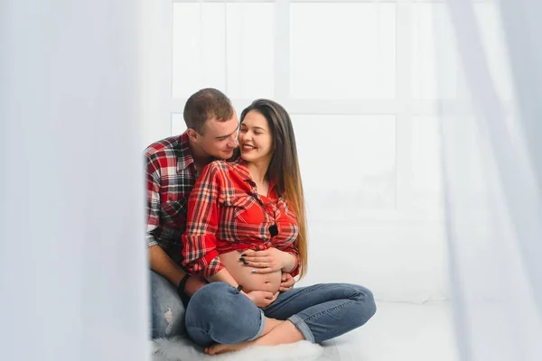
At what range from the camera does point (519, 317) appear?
0.76 m

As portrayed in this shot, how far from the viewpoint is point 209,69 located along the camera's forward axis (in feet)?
8.91

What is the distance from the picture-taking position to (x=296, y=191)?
1.85 metres

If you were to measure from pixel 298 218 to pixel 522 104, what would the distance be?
112 centimetres

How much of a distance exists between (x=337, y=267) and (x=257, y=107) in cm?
97

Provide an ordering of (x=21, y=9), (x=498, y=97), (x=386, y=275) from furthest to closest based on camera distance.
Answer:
(x=386, y=275), (x=498, y=97), (x=21, y=9)

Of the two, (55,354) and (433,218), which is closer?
(55,354)

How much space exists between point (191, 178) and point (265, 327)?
46 centimetres

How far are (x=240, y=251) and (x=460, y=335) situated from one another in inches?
37.8

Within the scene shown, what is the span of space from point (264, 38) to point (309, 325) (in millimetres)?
1471

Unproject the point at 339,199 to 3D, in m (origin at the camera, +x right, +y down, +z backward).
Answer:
(0.30, 0.08, -2.85)

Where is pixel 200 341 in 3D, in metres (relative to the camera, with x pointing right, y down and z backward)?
(-0.18, 0.40, -1.65)

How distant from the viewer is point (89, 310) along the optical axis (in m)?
0.62

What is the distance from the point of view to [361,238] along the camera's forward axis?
8.54ft

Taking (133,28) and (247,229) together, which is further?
(247,229)

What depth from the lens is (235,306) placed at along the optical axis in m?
1.57

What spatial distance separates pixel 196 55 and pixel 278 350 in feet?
4.97

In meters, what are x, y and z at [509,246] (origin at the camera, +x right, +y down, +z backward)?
(0.28, 0.08, -0.76)

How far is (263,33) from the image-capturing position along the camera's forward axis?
2789 mm

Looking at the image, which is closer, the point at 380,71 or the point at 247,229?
the point at 247,229

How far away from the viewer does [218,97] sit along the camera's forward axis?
175cm

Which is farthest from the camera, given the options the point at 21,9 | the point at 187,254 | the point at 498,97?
the point at 187,254

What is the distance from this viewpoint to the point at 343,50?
2.89 m
